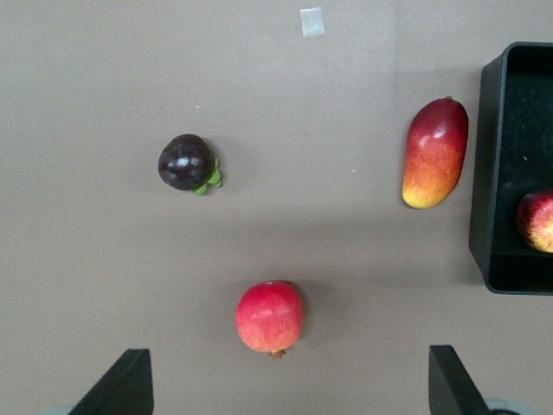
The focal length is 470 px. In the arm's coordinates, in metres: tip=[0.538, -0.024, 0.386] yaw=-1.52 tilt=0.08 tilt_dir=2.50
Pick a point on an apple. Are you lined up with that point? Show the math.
Apple: at (552, 217)
Where the gripper would land: (331, 182)
Error right in the image ≈ 0.229 m
Error up in the image ≈ -0.031 m
Image right, in the arm's axes = (cos(yaw), sin(yaw)) = (cos(-1.52), sin(-1.52)) = (0.051, -0.999)
Image up, in the arm's axes = (-sin(yaw), cos(yaw)) = (0.999, 0.051)
Move = error right × image right + error up × image up = 0.229 × (0.051, -0.999) + (-0.031) × (0.999, 0.051) = (-0.019, -0.230) m
Target = tip + move = (0.538, -0.024) + (-0.019, -0.230) = (0.519, -0.254) m
Length of the move = √((-0.019)² + (-0.230)²) = 0.231 m
Lined up (within 0.02 m)? 0.231 ≥ 0.02, so no
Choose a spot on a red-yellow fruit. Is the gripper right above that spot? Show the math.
Red-yellow fruit: at (435, 149)
Where the gripper would land: (331, 182)
Error right in the image ≈ 0.110 m
Error up in the image ≈ 0.041 m
Image right, in the arm's axes = (cos(yaw), sin(yaw)) = (cos(-1.52), sin(-1.52)) = (0.051, -0.999)
Image up, in the arm's axes = (-sin(yaw), cos(yaw)) = (0.999, 0.051)
Move = error right × image right + error up × image up = 0.110 × (0.051, -0.999) + 0.041 × (0.999, 0.051) = (0.047, -0.108) m
Target = tip + move = (0.538, -0.024) + (0.047, -0.108) = (0.585, -0.132) m
Length of the move = √(0.047² + (-0.108)²) = 0.118 m
Lined up (within 0.02 m)? 0.118 ≥ 0.02, so no
